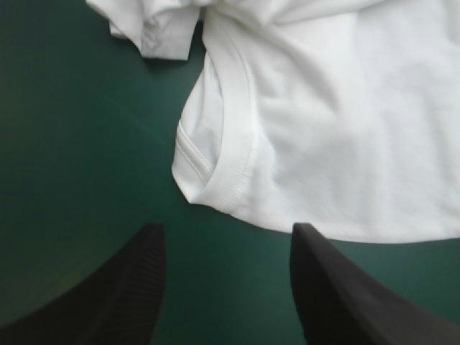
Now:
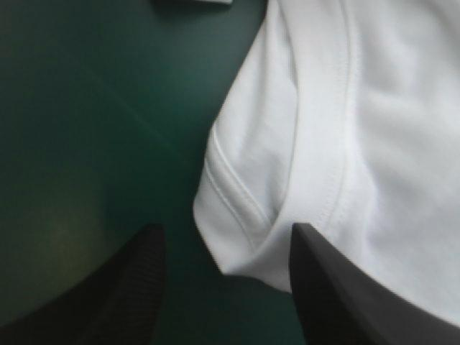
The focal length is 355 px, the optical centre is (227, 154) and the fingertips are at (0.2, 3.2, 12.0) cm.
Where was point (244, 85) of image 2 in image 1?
[194, 98]
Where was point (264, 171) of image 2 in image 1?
[206, 140]
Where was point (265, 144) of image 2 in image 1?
[206, 125]
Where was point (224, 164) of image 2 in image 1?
[185, 137]
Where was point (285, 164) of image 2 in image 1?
[218, 136]
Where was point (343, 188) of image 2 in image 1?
[252, 148]
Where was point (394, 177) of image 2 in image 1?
[280, 140]
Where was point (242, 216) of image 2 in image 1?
[197, 167]
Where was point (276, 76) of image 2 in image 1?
[210, 92]
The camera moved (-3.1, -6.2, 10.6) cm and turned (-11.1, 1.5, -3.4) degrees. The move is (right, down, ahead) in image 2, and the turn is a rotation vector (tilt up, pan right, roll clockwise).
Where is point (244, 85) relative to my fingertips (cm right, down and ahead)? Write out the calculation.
In image 1: (194, 98)
Lens distortion: small
Without the rotation = (194, 98) rotated by (11.1, -1.5, 3.4) degrees = (188, 22)
Parallax in y = 22 - 85 = -63 px
Pixels from centre = 22 - 154 = -132 px
Depth = (focal length × move down - pixels from centre × move ahead) / parallax = (355 × (-6.2) - (-132) × 10.6) / (-63) = (-2201 - (-1399.2)) / (-63) = -801.8 / (-63) = 12.7 cm
Right of the camera = (x - centre x) × depth / focal length = (244 - 227) × 12.7 / 355 = 0.6 cm
Down from the camera = (y - centre y) × depth / focal length = (85 - 154) × 12.7 / 355 = -2.5 cm
From the fingertips = (right, down, depth) - fingertips = (0.6, -2.5, 12.7) - (0.2, 3.2, 12.0) = (0.4, -5.7, 0.7) cm
Between the fingers? no
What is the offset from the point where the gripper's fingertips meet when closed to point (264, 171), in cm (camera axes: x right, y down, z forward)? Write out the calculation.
In image 1: (206, 140)
Lens distortion: small
Without the rotation = (206, 140) rotated by (11.1, -1.5, 3.4) degrees = (199, 68)
Parallax in y = 68 - 171 = -103 px
Pixels from centre = 68 - 154 = -86 px
Depth = (focal length × move down - pixels from centre × move ahead) / parallax = (355 × (-6.2) - (-86) × 10.6) / (-103) = (-2201 - (-911.6)) / (-103) = -1289.4 / (-103) = 12.5 cm
Right of the camera = (x - centre x) × depth / focal length = (264 - 227) × 12.5 / 355 = 1.3 cm
Down from the camera = (y - centre y) × depth / focal length = (171 - 154) × 12.5 / 355 = 0.6 cm
From the fingertips = (right, down, depth) - fingertips = (1.3, 0.6, 12.5) - (0.2, 3.2, 12.0) = (1.1, -2.6, 0.5) cm
Between the fingers? no
